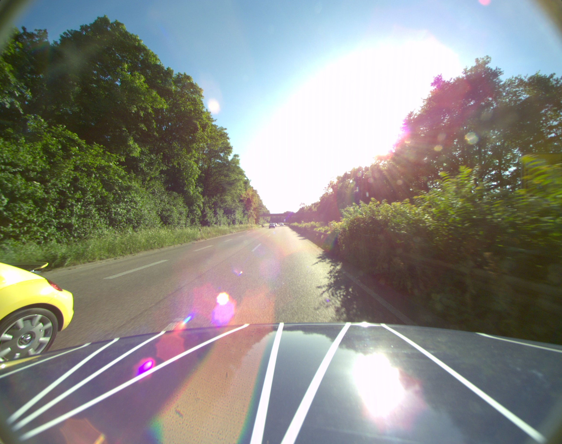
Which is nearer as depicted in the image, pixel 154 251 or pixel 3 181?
pixel 3 181

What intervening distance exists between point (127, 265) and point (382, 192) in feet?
124

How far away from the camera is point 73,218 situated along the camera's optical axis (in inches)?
400

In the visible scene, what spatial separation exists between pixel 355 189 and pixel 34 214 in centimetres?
5107

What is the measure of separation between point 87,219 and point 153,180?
9185 mm

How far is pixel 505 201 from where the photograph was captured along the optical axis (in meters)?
2.48

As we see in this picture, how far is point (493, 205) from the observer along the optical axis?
8.97 feet

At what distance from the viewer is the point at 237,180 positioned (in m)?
42.7

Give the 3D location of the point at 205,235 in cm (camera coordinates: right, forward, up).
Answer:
(-866, 2231, -132)

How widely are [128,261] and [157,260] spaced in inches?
51.6

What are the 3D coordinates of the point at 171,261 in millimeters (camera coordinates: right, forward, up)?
(-5243, 9351, -1768)

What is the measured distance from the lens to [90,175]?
12541mm

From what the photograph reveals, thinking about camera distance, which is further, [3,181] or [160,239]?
[160,239]

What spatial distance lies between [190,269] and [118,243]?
19.6 ft

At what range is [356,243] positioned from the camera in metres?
6.58

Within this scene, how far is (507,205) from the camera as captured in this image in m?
2.62

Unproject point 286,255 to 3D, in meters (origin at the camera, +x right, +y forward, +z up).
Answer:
(0.25, 10.15, -1.60)

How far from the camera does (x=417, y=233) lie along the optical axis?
3915 millimetres

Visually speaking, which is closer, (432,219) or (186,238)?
(432,219)

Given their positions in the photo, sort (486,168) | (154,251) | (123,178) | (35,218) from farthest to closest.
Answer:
(486,168), (123,178), (154,251), (35,218)

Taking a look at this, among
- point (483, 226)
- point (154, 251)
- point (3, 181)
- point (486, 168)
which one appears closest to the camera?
point (483, 226)

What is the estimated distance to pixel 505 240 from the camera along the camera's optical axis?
2571 millimetres

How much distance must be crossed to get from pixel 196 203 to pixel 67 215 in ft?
55.5
